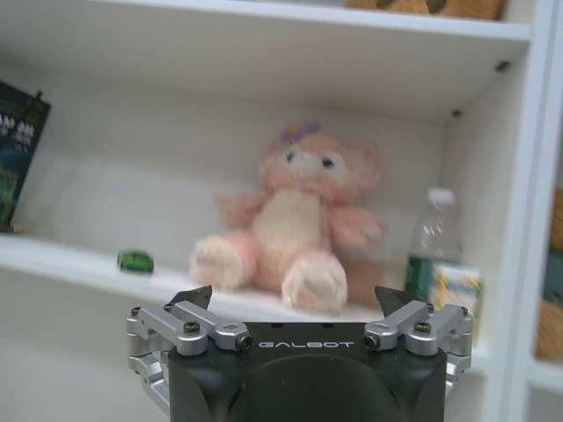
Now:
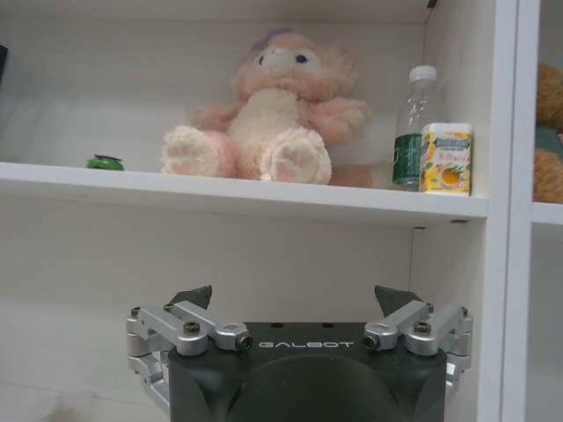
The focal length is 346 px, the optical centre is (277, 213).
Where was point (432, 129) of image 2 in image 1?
[444, 273]
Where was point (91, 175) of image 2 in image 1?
[125, 282]
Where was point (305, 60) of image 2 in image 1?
[331, 164]
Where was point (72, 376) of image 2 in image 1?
out of view
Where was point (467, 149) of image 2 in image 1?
[476, 298]
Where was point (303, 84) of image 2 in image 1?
[328, 190]
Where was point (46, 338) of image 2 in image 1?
[58, 384]
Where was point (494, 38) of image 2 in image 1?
[511, 204]
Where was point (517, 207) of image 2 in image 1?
[517, 370]
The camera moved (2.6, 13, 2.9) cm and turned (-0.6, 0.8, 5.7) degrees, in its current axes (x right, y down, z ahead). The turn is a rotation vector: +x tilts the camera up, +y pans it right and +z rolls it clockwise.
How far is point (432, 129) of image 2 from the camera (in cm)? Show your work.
Same point in image 1: (444, 273)
Lens distortion: small
Corrected for the turn = (444, 273) rotated by (0.6, -0.8, -5.7) degrees = (443, 252)
Disparity in y = 252 - 129 = 123 px
Pixels from centre = 252 - 213 = 39 px
Depth = (focal length * move down - pixels from centre * move ahead) / disparity = (346 * 13 - 39 * 2.9) / 123 = (4498 - 113.1) / 123 = 4384.9 / 123 = 35.6 cm
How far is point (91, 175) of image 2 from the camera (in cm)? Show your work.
Same point in image 1: (125, 282)
Lens distortion: small
Corrected for the turn = (125, 282) rotated by (0.6, -0.8, -5.7) degrees = (127, 294)
Disparity in y = 294 - 175 = 119 px
Pixels from centre = 294 - 213 = 81 px
Depth = (focal length * move down - pixels from centre * move ahead) / disparity = (346 * 13 - 81 * 2.9) / 119 = (4498 - 234.9) / 119 = 4263.1 / 119 = 35.8 cm
